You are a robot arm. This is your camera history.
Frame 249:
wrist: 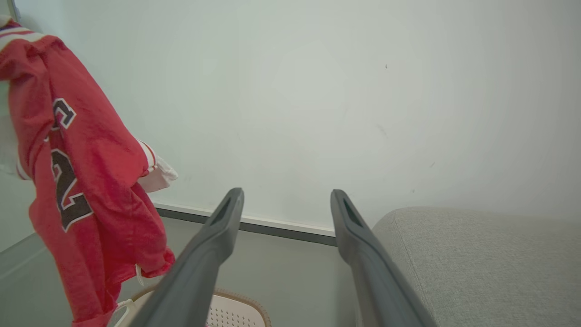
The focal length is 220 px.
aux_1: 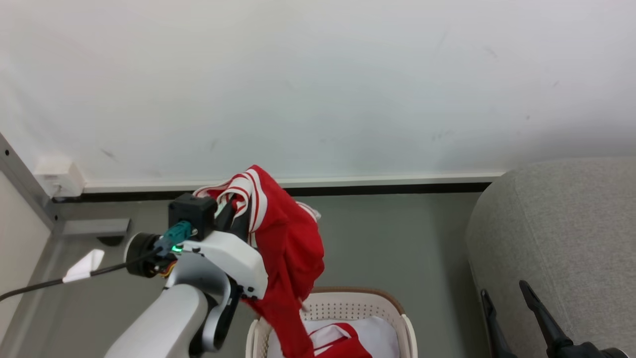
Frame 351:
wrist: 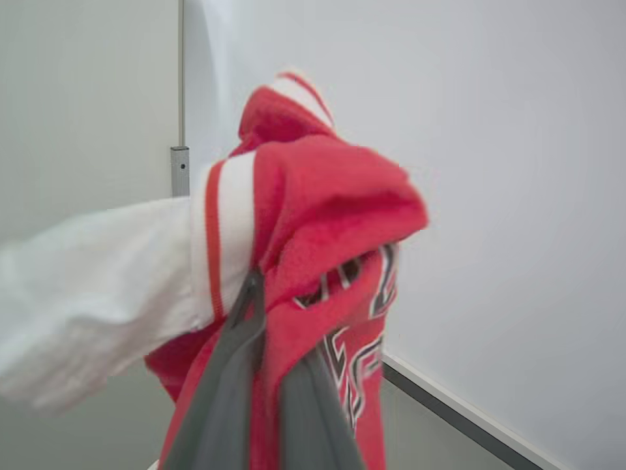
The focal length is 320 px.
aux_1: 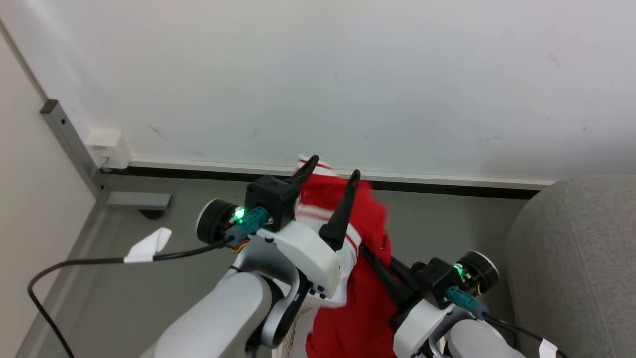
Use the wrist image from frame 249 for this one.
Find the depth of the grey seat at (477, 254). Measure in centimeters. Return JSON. {"estimate_cm": 30.4}
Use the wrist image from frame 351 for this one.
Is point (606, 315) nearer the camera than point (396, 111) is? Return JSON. {"estimate": true}
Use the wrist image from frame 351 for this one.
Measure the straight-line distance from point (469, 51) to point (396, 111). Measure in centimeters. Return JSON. {"estimate_cm": 11.3}
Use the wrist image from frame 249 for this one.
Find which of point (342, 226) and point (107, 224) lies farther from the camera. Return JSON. {"estimate": "point (107, 224)"}
